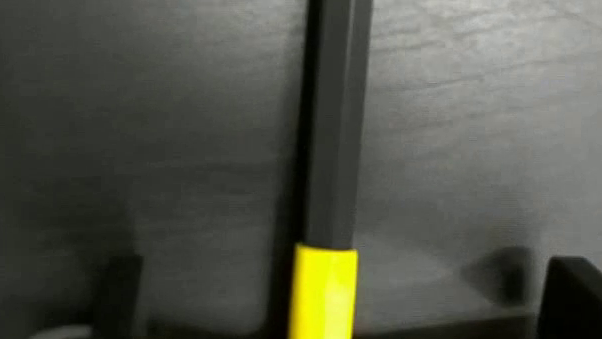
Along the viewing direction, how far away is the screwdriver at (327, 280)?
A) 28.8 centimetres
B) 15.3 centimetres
B
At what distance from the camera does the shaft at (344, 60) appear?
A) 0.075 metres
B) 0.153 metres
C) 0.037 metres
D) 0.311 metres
B
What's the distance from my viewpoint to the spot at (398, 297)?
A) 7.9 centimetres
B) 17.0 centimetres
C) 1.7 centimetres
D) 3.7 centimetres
B
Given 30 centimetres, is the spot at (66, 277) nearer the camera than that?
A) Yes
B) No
A
